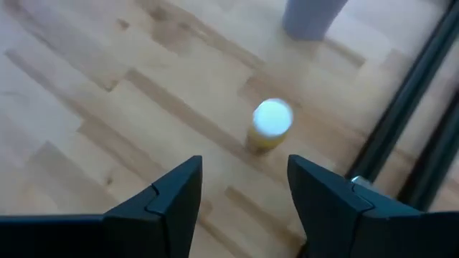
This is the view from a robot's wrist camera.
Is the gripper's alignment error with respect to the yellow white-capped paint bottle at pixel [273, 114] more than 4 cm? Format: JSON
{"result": false}
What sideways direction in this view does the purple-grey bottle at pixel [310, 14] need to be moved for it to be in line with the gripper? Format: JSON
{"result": "left"}
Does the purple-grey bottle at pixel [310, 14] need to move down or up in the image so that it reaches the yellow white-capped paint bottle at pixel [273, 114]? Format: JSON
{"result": "down"}
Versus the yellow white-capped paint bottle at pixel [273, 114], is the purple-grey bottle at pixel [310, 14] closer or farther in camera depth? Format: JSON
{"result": "farther"}
